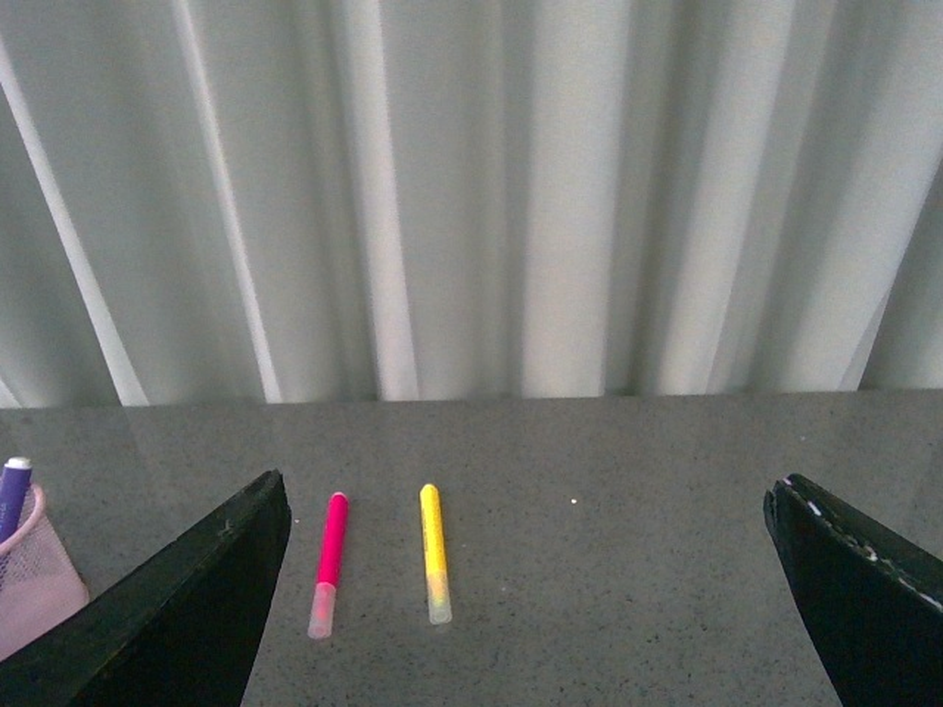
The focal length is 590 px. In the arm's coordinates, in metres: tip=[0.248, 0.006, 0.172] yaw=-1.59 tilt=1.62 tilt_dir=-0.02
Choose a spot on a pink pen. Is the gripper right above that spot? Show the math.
Pink pen: at (332, 545)
Spot straight below the gripper: below the picture
Gap right in the picture: about -0.126 m
Gap up in the picture: about 0.264 m
Picture right, in the arm's axes = (cos(yaw), sin(yaw)) = (cos(-1.59), sin(-1.59)) = (-0.019, -1.000)
Picture up, in the arm's axes = (-sin(yaw), cos(yaw)) = (1.000, -0.019)
Move = gap right * picture right + gap up * picture up = -0.126 * (-0.019, -1.000) + 0.264 * (1.000, -0.019) = (0.266, 0.121) m
New position = tip + move = (0.248, 0.006) + (0.266, 0.121) = (0.514, 0.127) m
Distance to move = sqrt(0.266^2 + 0.121^2) = 0.292 m
Lined up (within 0.02 m)? 0.292 >= 0.02, so no
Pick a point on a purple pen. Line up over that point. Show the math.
Purple pen: at (15, 482)
Spot straight below the gripper: below the picture
Gap right in the picture: about -0.298 m
Gap up in the picture: about 0.206 m
Picture right, in the arm's axes = (cos(yaw), sin(yaw)) = (cos(-1.59), sin(-1.59)) = (-0.019, -1.000)
Picture up, in the arm's axes = (-sin(yaw), cos(yaw)) = (1.000, -0.019)
Move = gap right * picture right + gap up * picture up = -0.298 * (-0.019, -1.000) + 0.206 * (1.000, -0.019) = (0.212, 0.294) m
New position = tip + move = (0.248, 0.006) + (0.212, 0.294) = (0.460, 0.300) m
Distance to move = sqrt(0.212^2 + 0.294^2) = 0.362 m
Lined up before the move (within 0.02 m)? 0.362 >= 0.02, so no
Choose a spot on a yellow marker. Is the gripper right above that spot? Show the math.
Yellow marker: at (433, 544)
Spot straight below the gripper: below the picture
Gap right in the picture: about -0.046 m
Gap up in the picture: about 0.264 m
Picture right, in the arm's axes = (cos(yaw), sin(yaw)) = (cos(-1.59), sin(-1.59)) = (-0.019, -1.000)
Picture up, in the arm's axes = (-sin(yaw), cos(yaw)) = (1.000, -0.019)
Move = gap right * picture right + gap up * picture up = -0.046 * (-0.019, -1.000) + 0.264 * (1.000, -0.019) = (0.265, 0.041) m
New position = tip + move = (0.248, 0.006) + (0.265, 0.041) = (0.513, 0.047) m
Distance to move = sqrt(0.265^2 + 0.041^2) = 0.268 m
Lined up (within 0.02 m)? 0.268 >= 0.02, so no
